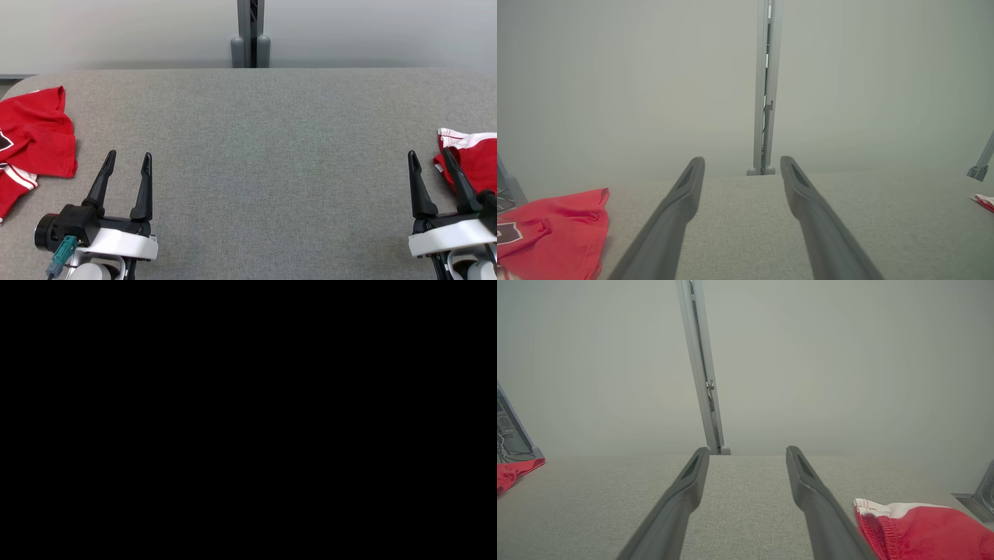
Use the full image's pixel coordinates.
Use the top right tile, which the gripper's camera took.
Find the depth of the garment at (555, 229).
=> 0.230 m
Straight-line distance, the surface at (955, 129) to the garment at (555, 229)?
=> 1.228 m
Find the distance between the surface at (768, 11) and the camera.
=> 0.572 m
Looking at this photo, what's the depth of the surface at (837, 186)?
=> 0.408 m
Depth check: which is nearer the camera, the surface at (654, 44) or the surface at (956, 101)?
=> the surface at (654, 44)
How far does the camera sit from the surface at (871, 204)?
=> 0.344 m
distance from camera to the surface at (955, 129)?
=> 0.744 m
